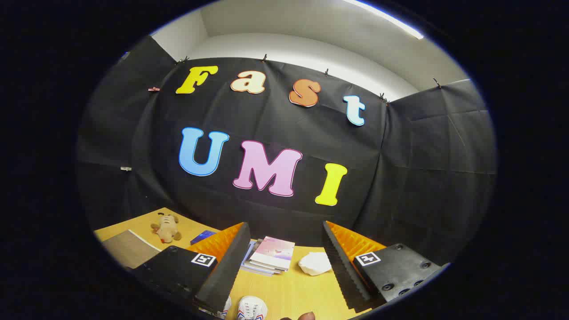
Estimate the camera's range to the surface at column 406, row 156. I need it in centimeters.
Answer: 73.0 centimeters
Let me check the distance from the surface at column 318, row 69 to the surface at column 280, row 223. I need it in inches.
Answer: 51.7 inches
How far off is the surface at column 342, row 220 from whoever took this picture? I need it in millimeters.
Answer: 826 millimeters
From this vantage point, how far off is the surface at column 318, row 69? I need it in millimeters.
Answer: 901 millimeters
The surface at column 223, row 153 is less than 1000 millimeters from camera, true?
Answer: Yes
